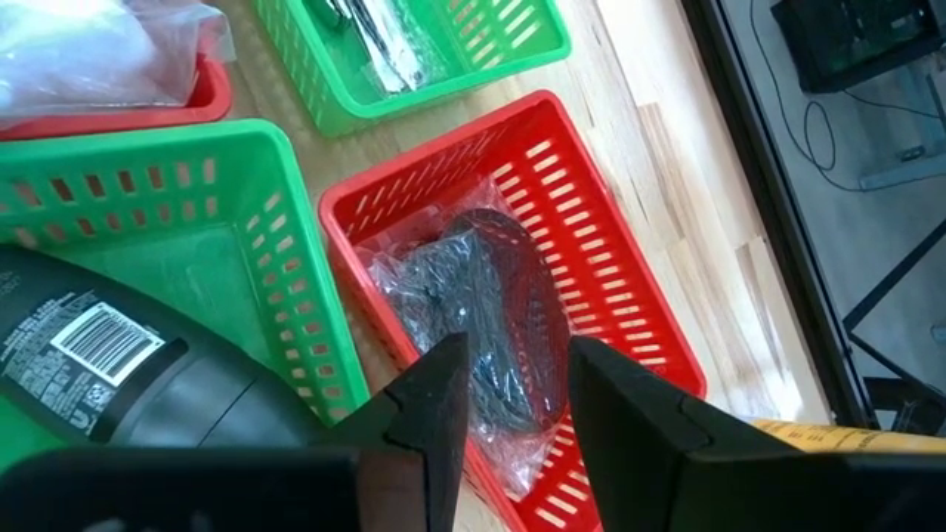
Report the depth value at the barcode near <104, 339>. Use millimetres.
~129 millimetres
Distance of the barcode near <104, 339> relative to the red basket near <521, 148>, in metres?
~0.17 metres
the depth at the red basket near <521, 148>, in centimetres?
~21 centimetres
